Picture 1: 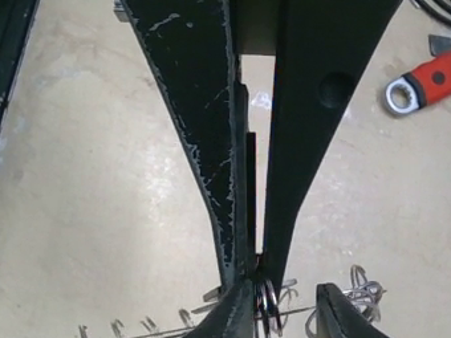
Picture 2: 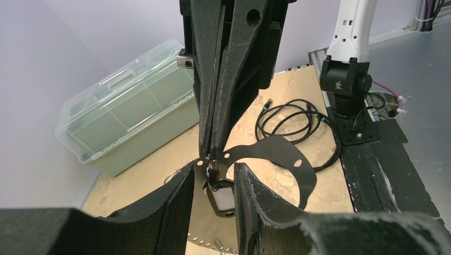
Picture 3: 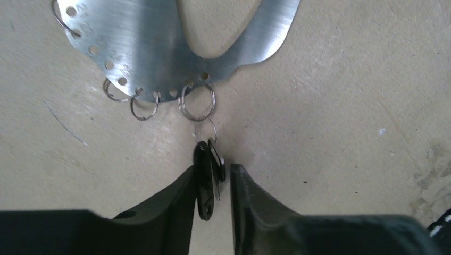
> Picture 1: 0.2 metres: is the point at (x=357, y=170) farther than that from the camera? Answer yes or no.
yes
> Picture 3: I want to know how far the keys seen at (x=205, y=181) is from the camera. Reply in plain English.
I'd say 0.146 metres.
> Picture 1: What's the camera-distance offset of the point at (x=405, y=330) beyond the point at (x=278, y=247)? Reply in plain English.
About 0.280 metres.
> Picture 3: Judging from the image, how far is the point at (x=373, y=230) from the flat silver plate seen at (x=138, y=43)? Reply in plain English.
Just about 0.134 metres.
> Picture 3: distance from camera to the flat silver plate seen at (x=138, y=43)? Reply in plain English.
It's roughly 0.127 metres from the lens.
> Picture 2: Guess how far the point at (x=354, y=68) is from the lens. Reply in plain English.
Looks like 0.407 metres.
